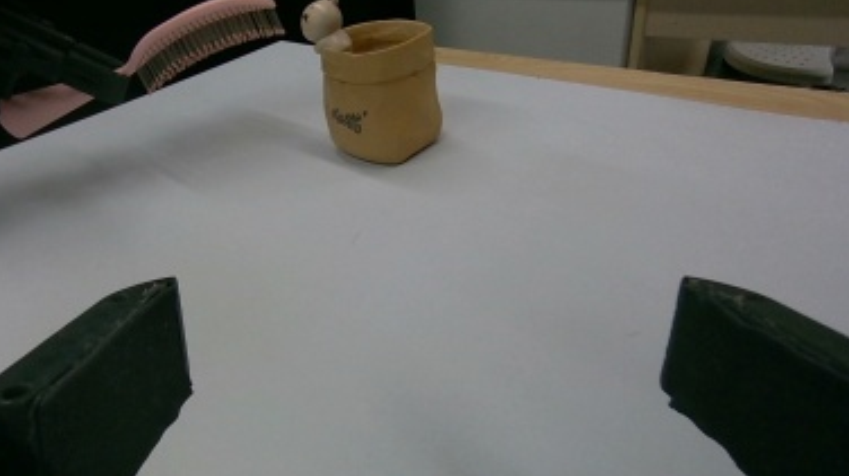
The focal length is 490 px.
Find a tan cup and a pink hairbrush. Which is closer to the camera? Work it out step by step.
Tan cup: at (380, 98), depth ~ 30.9 cm
Pink hairbrush: at (231, 19), depth ~ 35.7 cm
Comparison: 30.9 < 35.7
Closer: tan cup
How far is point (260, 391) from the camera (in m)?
0.205
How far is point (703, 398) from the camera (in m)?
0.084
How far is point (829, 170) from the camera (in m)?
0.255
